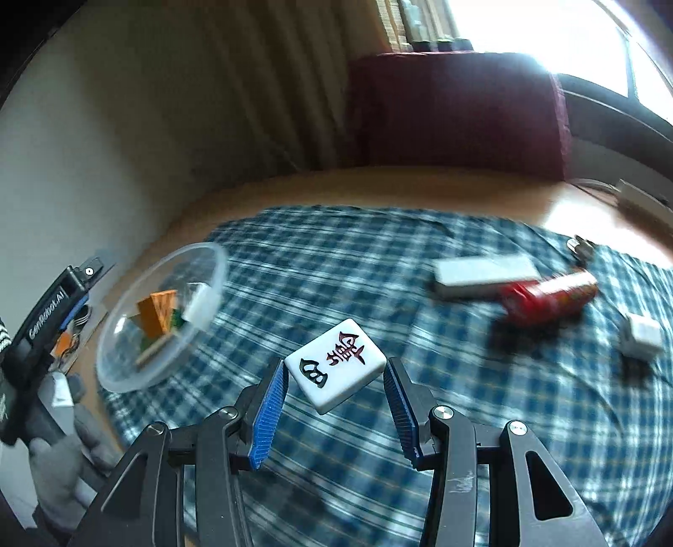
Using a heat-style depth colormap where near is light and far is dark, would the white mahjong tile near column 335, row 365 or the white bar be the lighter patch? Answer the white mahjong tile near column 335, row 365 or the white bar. the white mahjong tile
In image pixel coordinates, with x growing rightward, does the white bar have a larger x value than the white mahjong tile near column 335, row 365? yes
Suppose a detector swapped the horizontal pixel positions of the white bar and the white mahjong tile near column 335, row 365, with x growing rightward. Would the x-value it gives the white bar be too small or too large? too small
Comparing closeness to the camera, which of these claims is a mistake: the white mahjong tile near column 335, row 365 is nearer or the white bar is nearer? the white bar is nearer
